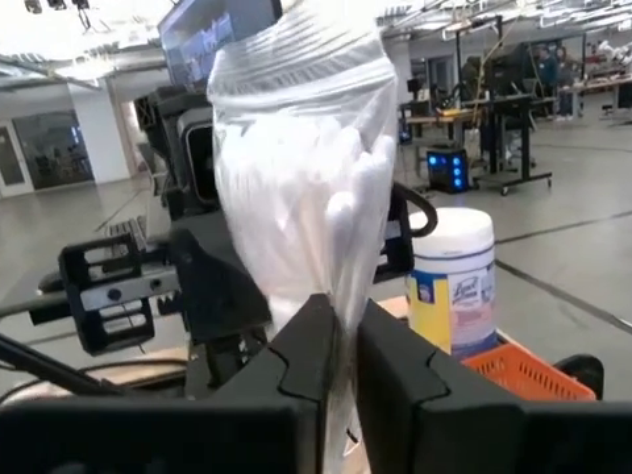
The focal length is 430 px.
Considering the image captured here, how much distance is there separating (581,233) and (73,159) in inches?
219.28

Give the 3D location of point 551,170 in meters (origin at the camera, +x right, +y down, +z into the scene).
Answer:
(2.628, -0.745, 4.885)

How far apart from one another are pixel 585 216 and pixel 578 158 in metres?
2.143

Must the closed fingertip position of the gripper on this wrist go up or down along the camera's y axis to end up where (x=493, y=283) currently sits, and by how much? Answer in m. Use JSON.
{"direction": "down", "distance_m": 0.036}

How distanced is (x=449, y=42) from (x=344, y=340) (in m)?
6.231

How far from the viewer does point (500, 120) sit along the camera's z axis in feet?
14.756

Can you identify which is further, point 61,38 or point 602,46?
point 602,46

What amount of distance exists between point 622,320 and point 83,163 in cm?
569.2

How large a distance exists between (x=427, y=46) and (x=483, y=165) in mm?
1796

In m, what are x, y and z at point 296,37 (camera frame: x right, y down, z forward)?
(-0.005, -0.053, 0.113)

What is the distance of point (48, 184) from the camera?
211.43 inches

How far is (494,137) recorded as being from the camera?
459.7 cm

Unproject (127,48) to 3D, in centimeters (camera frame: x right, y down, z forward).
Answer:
(-220.7, -220.8, 489.9)

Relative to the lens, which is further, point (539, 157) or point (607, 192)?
point (539, 157)

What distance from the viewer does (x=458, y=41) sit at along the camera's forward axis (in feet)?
17.253

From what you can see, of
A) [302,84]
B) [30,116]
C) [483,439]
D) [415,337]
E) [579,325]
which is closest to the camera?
[483,439]

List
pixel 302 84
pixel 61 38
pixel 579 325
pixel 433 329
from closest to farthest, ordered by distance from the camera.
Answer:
pixel 302 84 < pixel 433 329 < pixel 579 325 < pixel 61 38

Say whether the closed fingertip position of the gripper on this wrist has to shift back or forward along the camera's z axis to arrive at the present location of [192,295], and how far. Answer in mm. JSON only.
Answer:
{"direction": "forward", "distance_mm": 89}

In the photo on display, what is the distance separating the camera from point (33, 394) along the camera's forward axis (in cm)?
63.0

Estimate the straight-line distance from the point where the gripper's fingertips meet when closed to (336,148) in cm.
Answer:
4.1

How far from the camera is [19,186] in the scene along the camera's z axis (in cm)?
528.7

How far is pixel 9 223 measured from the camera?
16.124 ft

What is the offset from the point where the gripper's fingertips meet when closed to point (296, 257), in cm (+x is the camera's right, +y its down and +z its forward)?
(-1.1, -1.4, 0.3)

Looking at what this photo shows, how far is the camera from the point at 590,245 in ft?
9.803

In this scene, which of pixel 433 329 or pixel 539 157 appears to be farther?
pixel 539 157

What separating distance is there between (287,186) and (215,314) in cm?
10.7

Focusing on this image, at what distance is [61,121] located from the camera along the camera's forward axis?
518.0cm
